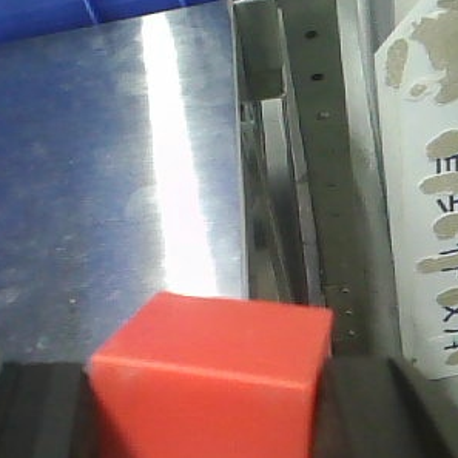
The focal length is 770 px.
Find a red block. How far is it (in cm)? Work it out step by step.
Pixel: (205, 384)
Edges: (100, 428), (309, 450)
Size in pixels = sqrt((309 - 100)^2 + (450 - 428)^2) = 210 px
Actual size ≈ 3.1 cm
Distance from the camera = focal length * actual size / size in pixels = 770 * 3.1 / 210 = 11.4 cm
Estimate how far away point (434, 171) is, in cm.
88.3
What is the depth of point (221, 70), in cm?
47.4
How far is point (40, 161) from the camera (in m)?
0.45
